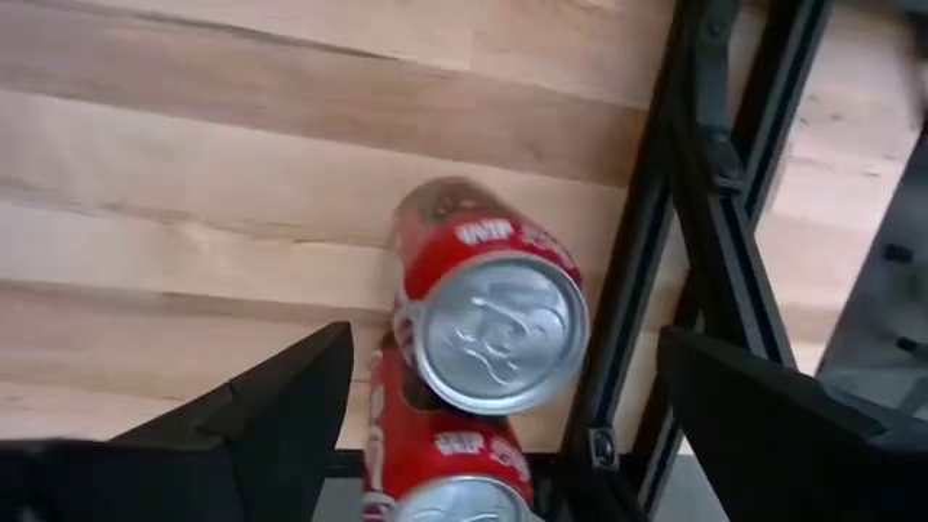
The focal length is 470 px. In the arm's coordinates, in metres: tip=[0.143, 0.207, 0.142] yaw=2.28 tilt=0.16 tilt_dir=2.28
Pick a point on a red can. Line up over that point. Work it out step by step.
Red can: at (445, 466)
Spot straight below the gripper: (490, 283)
Error right in the picture ≈ -0.015 m
Error up in the picture ≈ -0.069 m
Picture right, in the arm's axes = (cos(yaw), sin(yaw)) = (cos(2.28), sin(2.28)) = (-0.651, 0.759)
Picture up, in the arm's axes = (-sin(yaw), cos(yaw)) = (-0.759, -0.651)
Move = error right · picture right + error up · picture up = -0.015 · (-0.651, 0.759) + (-0.069) · (-0.759, -0.651) = (0.062, 0.034) m
New position = tip + move = (0.143, 0.207) + (0.062, 0.034) = (0.205, 0.241) m
Distance to move = √(0.062² + 0.034²) = 0.071 m
Already lined up (within 0.02 m)? 0.071 ≥ 0.02, so no
